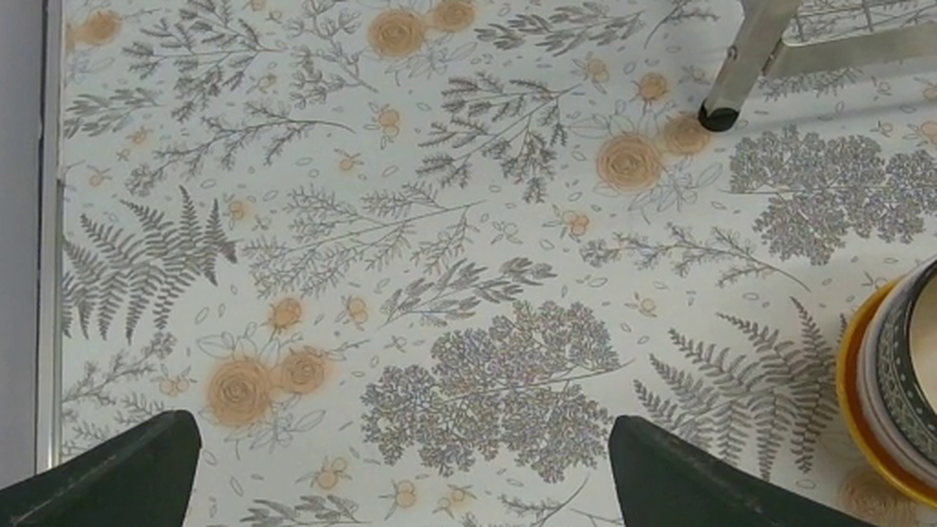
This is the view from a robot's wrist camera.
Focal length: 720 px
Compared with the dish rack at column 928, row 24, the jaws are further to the left in the image.
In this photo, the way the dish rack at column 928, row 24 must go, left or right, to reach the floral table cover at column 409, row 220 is left.
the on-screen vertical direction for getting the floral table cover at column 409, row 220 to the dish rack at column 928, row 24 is up
